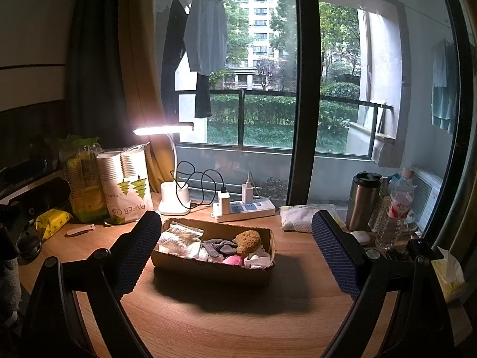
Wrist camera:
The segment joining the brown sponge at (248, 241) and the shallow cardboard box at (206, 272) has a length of 107 millimetres.
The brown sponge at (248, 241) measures 54 millimetres across.
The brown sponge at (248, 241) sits 392 millimetres from the camera.
